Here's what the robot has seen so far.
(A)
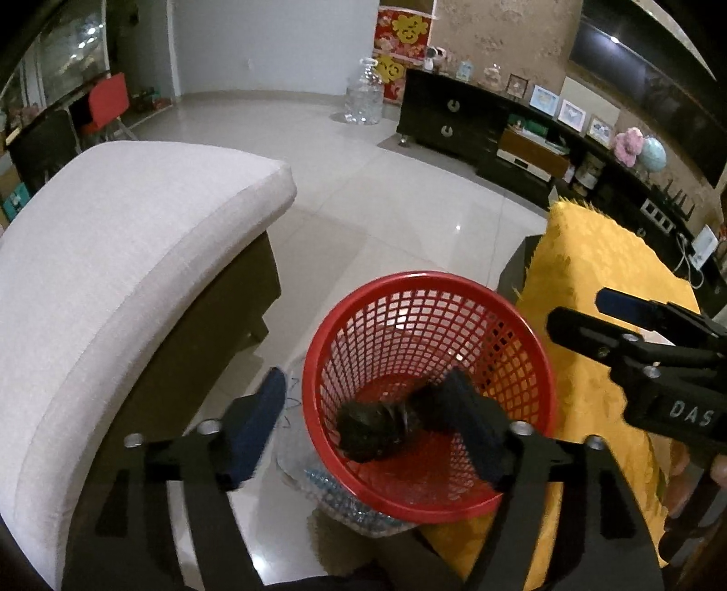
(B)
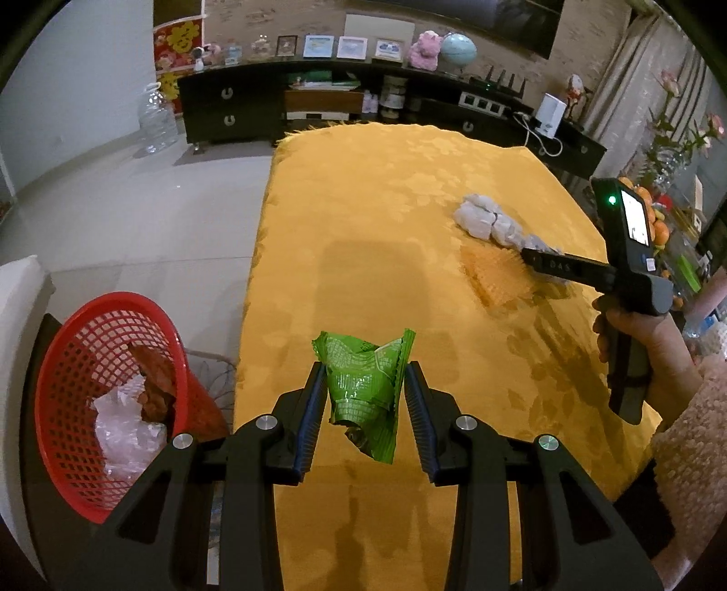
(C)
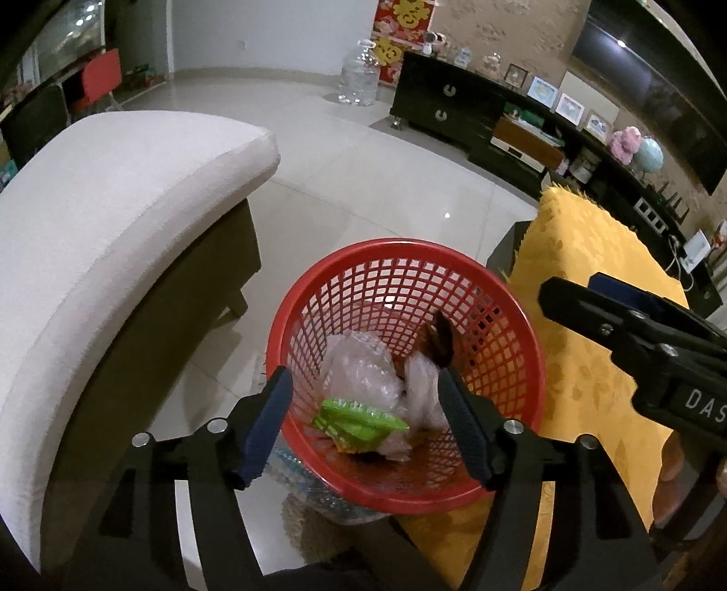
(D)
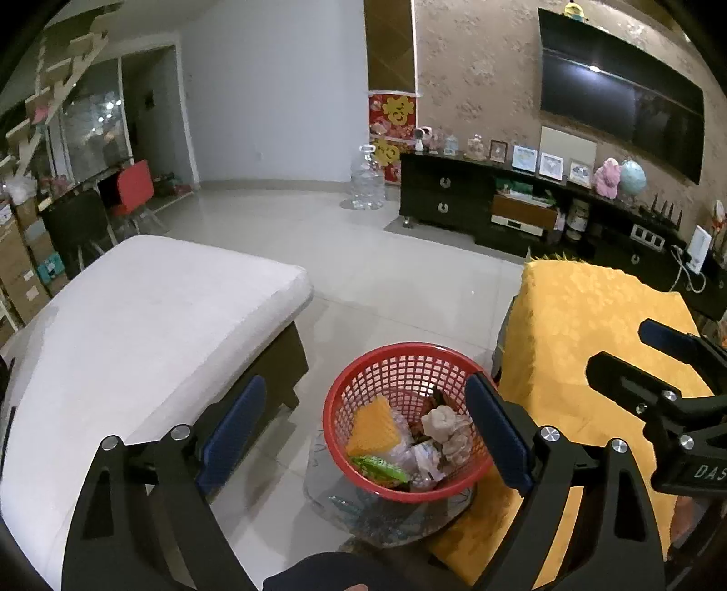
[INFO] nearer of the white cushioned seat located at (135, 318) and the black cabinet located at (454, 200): white cushioned seat
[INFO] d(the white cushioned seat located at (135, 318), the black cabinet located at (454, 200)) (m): 1.415
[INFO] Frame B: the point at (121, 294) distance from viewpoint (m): 0.191
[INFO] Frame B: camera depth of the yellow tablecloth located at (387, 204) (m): 0.318
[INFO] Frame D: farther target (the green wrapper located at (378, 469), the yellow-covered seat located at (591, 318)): yellow-covered seat
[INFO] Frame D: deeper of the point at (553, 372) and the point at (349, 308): point at (349, 308)
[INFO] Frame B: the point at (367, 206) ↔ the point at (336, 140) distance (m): 0.190
